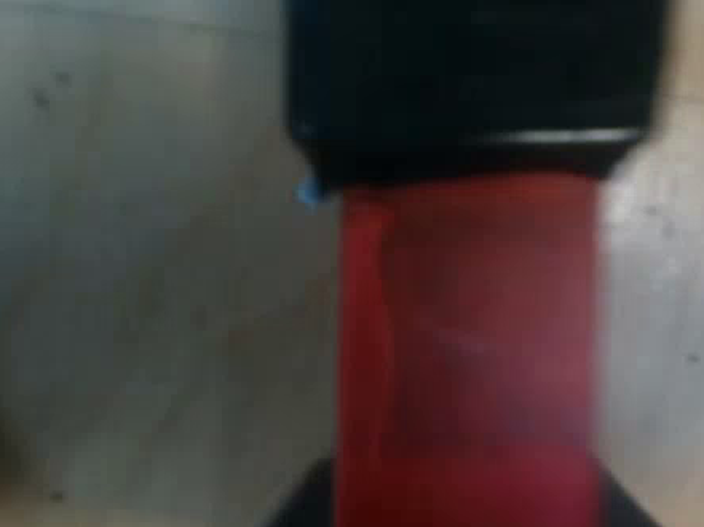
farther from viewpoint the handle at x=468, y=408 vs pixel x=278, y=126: pixel x=278, y=126
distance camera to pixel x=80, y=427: 11.3 cm
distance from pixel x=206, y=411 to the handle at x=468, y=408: 4.3 cm
